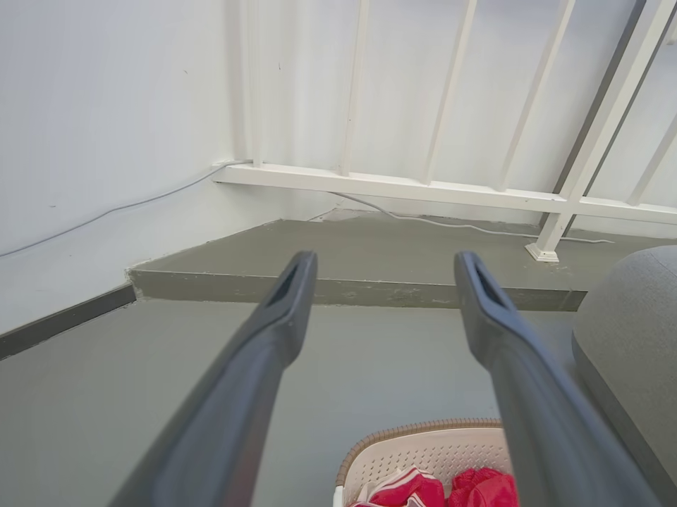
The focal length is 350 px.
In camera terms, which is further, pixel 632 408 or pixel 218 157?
pixel 218 157

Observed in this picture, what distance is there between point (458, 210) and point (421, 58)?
17.40 inches

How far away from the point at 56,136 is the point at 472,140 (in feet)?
2.85

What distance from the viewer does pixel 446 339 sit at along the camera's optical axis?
74.0 cm

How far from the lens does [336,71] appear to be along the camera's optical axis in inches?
32.97

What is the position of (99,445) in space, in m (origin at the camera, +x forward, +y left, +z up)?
(0.523, 0.345, -0.279)

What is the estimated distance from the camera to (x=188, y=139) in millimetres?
667

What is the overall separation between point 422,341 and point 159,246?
0.58 m

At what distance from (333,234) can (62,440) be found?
635 mm

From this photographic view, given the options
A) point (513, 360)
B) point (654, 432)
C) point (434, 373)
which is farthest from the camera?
point (434, 373)

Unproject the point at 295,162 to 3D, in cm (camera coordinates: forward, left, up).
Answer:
(89.3, 10.9, 23.6)

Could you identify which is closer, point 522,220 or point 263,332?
point 263,332

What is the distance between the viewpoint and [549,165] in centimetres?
90.7

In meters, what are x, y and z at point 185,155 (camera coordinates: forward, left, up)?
(0.680, 0.291, 0.188)

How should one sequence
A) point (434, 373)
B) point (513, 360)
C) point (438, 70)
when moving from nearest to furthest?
point (513, 360), point (434, 373), point (438, 70)

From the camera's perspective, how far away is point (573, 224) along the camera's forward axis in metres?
1.05

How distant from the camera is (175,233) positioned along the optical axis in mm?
752

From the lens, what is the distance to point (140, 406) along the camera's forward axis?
0.58 m

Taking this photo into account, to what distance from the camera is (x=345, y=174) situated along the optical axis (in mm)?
765

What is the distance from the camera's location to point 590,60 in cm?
74.6

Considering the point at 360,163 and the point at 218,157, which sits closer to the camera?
the point at 218,157

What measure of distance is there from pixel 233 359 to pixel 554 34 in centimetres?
82.3

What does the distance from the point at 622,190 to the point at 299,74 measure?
3.117 ft
